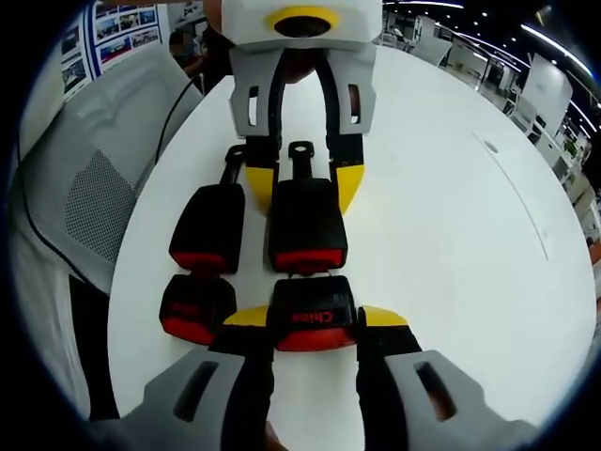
Operator: Give me the range from the camera to the spot at (x=281, y=72). Roughly is fine.
Robot: approx. 9 centimetres
Operator: Tell me if the spot at (x=410, y=286) is farther away than the spot at (x=315, y=124). Yes or no?
Robot: no
Operator: Looking at this photo, what's the depth of the spot at (x=246, y=205)? Roughly is fine.
Robot: approx. 18 centimetres
Operator: Depth to the spot at (x=420, y=153), please. Roughly is fine.
Robot: approx. 22 centimetres
Operator: Please verify whether the lens is less than 10 centimetres from the spot at (x=434, y=141). Yes or no?
Robot: no
Operator: Next, the distance between the spot at (x=297, y=150) and the spot at (x=281, y=72). Roughly is fine.
Robot: approx. 10 centimetres
Operator: What's the 3D distance the spot at (x=246, y=205) to the spot at (x=315, y=124)? Roughly is fine.
Robot: approx. 15 centimetres
